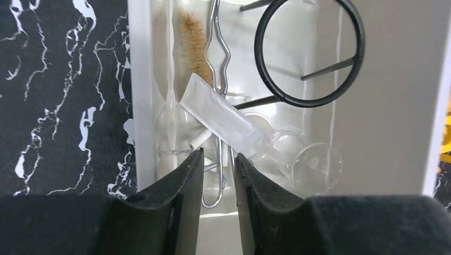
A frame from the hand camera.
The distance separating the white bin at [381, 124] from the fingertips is 15.7 centimeters.
